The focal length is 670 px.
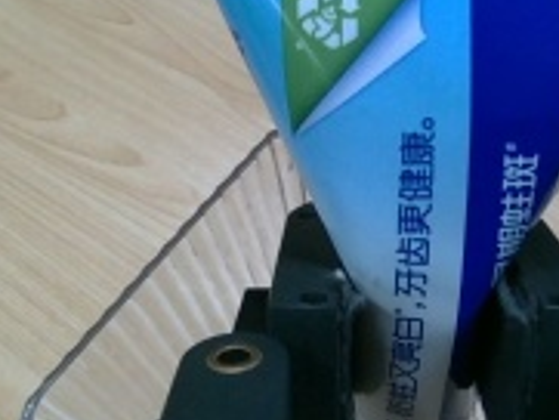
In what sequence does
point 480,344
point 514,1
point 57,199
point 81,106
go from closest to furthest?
1. point 514,1
2. point 480,344
3. point 57,199
4. point 81,106

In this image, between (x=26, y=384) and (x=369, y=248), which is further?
(x=26, y=384)

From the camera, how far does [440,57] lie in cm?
6.8

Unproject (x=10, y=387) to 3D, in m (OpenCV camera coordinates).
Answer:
(-0.098, 0.066, 0.257)

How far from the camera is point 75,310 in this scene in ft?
0.89

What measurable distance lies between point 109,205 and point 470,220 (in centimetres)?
24.0

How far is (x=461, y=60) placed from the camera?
0.07 metres

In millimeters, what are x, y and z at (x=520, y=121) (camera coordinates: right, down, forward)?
(26, -9, 70)

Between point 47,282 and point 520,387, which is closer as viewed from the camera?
point 520,387

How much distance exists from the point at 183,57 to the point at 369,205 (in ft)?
0.92

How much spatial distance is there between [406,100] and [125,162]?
0.826ft

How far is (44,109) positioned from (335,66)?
28.6 cm

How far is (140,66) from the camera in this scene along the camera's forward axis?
13.42 inches

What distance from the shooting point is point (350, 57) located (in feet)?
0.23

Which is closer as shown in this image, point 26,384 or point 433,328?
point 433,328

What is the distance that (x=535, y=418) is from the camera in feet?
0.25

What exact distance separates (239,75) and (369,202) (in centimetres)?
26.3

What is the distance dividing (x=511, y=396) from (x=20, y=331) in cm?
23.1

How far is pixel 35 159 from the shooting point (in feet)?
1.03

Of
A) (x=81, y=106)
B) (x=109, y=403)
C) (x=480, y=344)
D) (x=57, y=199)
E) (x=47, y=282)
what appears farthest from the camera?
(x=81, y=106)

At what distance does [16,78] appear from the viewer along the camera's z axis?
1.129 feet

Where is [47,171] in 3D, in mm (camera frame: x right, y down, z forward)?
(-101, -17, 310)

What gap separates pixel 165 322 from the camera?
25.7cm
